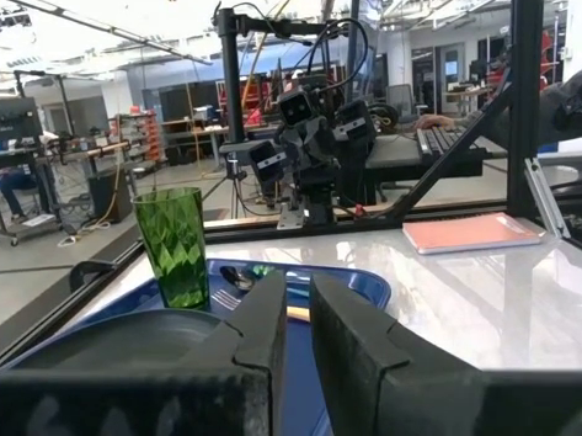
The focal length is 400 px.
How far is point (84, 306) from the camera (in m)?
0.648
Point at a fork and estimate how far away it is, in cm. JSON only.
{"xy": [299, 313], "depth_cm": 45.3}
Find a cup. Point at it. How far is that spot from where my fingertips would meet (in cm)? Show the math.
Where the fingertips would meet: pixel (297, 287), depth ≈ 11.0 cm
Cup: pixel (167, 208), depth ≈ 49.3 cm
Ahead = object depth - fingertip depth = 49.3 - 11.0 = 38.3 cm
Right of the fingertips ≈ -12.5 cm
Down from the fingertips ≈ -3.1 cm
Distance = sqrt(ahead^2 + right^2 + down^2) = sqrt(38.3^2 + (-12.5)^2 + (-3.1)^2) = 40.4 cm
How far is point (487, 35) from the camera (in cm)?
462.2
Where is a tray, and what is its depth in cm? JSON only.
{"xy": [304, 416], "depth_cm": 32.4}
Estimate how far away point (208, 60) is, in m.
5.275
